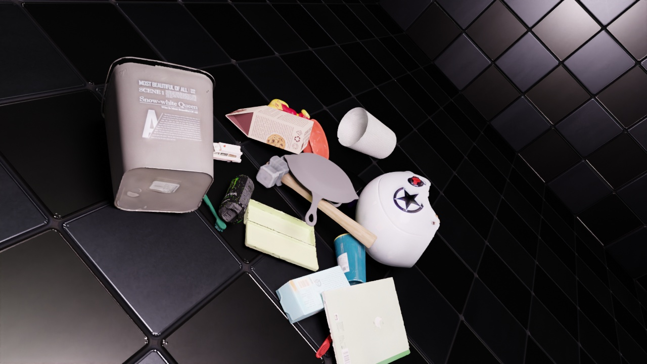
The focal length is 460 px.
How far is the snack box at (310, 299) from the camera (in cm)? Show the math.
Edges: (281, 306), (346, 277)
Physical size ≈ 15.0 cm
Apparent size = √((346 − 281)² + (306 − 277)²) = 71 px
Depth = focal length × physical size ÷ apparent size = 460 × 15.0 ÷ 71 = 97.2 cm
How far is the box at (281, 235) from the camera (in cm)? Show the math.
Edges: (243, 221), (316, 249)
Physical size ≈ 17.6 cm
Apparent size = √((316 − 243)² + (249 − 221)²) = 78 px
Depth = focal length × physical size ÷ apparent size = 460 × 17.6 ÷ 78 = 103.8 cm
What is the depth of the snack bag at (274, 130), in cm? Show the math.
Edges: (226, 114), (308, 141)
Physical size ≈ 22.5 cm
Apparent size = √((308 − 226)² + (141 − 114)²) = 86 px
Depth = focal length × physical size ÷ apparent size = 460 × 22.5 ÷ 86 = 120.3 cm
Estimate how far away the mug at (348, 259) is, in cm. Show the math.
Edges: (347, 233), (356, 284)
Physical size ≈ 12.4 cm
Apparent size = √((356 − 347)² + (284 − 233)²) = 52 px
Depth = focal length × physical size ÷ apparent size = 460 × 12.4 ÷ 52 = 109.7 cm
